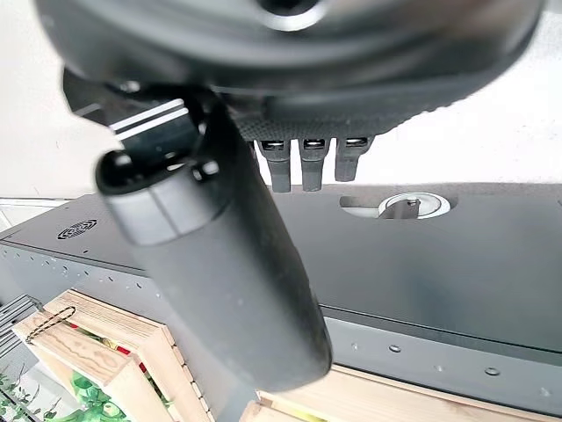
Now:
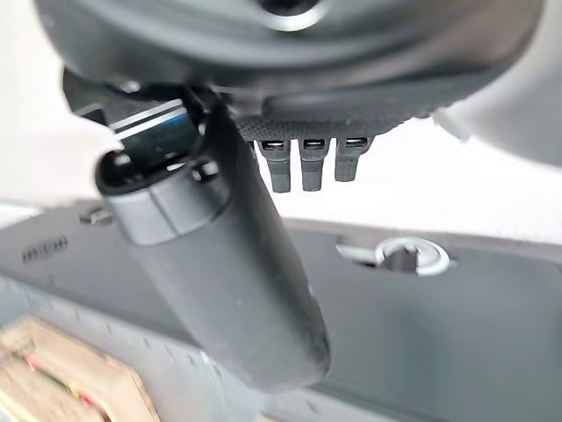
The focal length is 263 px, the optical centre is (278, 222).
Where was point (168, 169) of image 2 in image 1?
on the gripper
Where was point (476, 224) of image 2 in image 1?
[476, 171]
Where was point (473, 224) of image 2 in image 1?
[474, 171]
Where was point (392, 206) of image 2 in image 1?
[393, 161]
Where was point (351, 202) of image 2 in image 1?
hidden
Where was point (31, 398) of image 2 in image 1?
[75, 353]
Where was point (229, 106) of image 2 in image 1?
on the gripper
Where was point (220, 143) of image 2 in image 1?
on the gripper
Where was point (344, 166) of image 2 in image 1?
on the gripper
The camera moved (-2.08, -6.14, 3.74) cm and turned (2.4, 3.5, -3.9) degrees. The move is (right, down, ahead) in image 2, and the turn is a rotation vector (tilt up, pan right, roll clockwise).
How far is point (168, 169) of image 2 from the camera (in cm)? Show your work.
In image 1: it moves with the camera, so can't triangulate
Depth ≈ 5.5 cm
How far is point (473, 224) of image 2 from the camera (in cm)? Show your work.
In image 1: (474, 171)
Lens distortion: small
Corrected for the turn = (474, 171) rotated by (-2.4, -3.5, 3.9) degrees = (451, 196)
Parallax in y = 196 - 224 = -28 px
Pixels from centre = 196 - 222 = -26 px
Depth = (focal length × move down - pixels from centre × move ahead) / parallax = (263 × (-6.14) - (-26) × 3.74) / (-28) = (-1614.82 - (-97.24)) / (-28) = -1517.58 / (-28) = 54.2 cm
